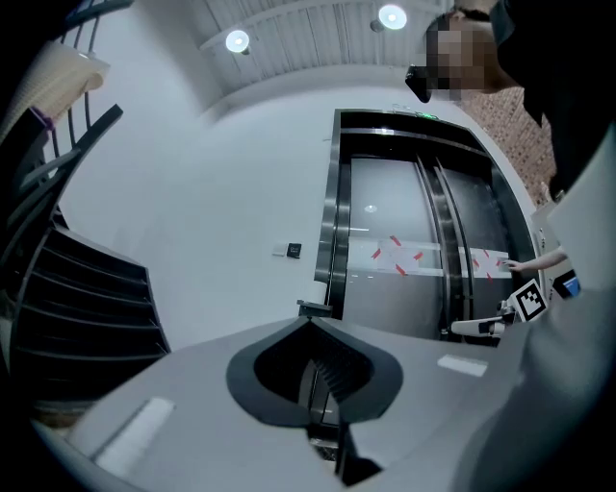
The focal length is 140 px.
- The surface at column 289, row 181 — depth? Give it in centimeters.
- around 111.6 cm
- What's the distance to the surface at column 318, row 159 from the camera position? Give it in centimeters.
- around 115.4 cm
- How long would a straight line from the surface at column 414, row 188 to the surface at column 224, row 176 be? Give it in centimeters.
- around 188.4 cm
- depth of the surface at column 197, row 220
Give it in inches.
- around 47.3 in
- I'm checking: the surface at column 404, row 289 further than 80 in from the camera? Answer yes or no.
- no
